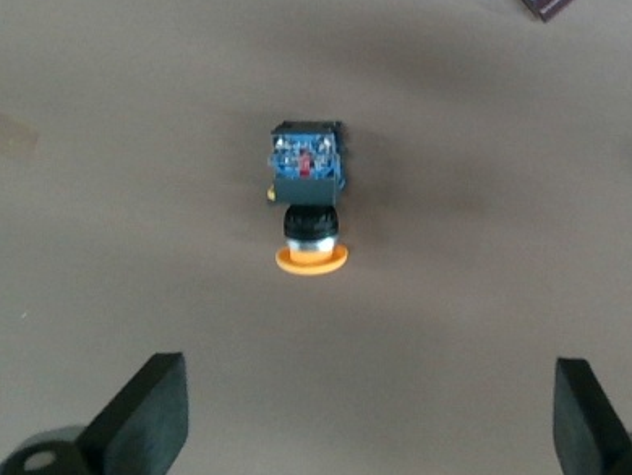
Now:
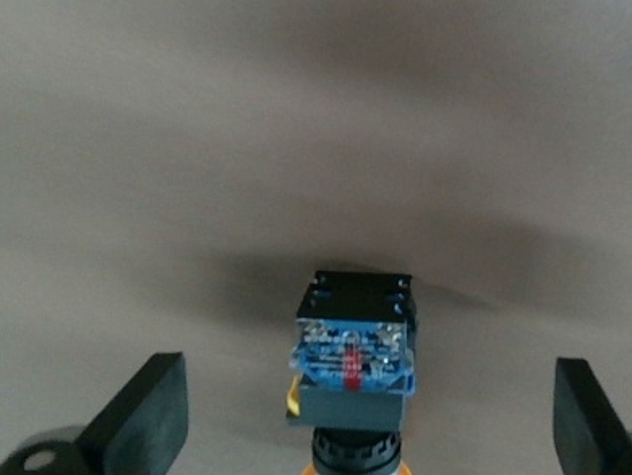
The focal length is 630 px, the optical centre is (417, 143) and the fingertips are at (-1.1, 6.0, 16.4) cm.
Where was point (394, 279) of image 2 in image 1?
[330, 122]
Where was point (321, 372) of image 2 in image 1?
[286, 167]
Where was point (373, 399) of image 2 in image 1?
[316, 184]
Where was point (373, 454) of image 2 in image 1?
[319, 222]
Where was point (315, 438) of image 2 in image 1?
[285, 218]
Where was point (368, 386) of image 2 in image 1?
[313, 175]
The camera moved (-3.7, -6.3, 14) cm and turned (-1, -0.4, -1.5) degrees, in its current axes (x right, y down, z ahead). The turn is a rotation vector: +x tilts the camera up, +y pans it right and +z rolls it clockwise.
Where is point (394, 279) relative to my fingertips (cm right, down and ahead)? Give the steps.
Same point in image 1: (330, 122)
Lens distortion: small
Without the rotation = (330, 122) rotated by (1, 0.4, 1.5) degrees = (335, 109)
Parallax in y = 109 - 279 = -170 px
Pixels from centre = 109 - 143 = -34 px
Depth = (focal length * move down - pixels from centre * move ahead) / parallax = (630 * (-6.3) - (-34) * 14) / (-170) = (-3969 - (-476)) / (-170) = -3493 / (-170) = 20.5 cm
Right of the camera = (x - centre x) * depth / focal length = (394 - 417) * 20.5 / 630 = -0.7 cm
Down from the camera = (y - centre y) * depth / focal length = (279 - 143) * 20.5 / 630 = 4.4 cm
Offset = (right, down, depth) - fingertips = (-0.7, 4.4, 20.5) - (-1.1, 6.0, 16.4) = (0.4, -1.6, 4.1) cm
Between the fingers? no
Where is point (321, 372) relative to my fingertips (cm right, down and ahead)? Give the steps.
Same point in image 1: (286, 167)
Lens distortion: small
Without the rotation = (286, 167) rotated by (1, 0.4, 1.5) degrees = (290, 153)
Parallax in y = 153 - 372 = -219 px
Pixels from centre = 153 - 143 = 10 px
Depth = (focal length * move down - pixels from centre * move ahead) / parallax = (630 * (-6.3) - 10 * 14) / (-219) = (-3969 - 140) / (-219) = -4109 / (-219) = 18.8 cm
Right of the camera = (x - centre x) * depth / focal length = (321 - 417) * 18.8 / 630 = -2.9 cm
Down from the camera = (y - centre y) * depth / focal length = (372 - 143) * 18.8 / 630 = 6.8 cm
Offset = (right, down, depth) - fingertips = (-2.9, 6.8, 18.8) - (-1.1, 6.0, 16.4) = (-1.8, 0.8, 2.4) cm
Between the fingers? no
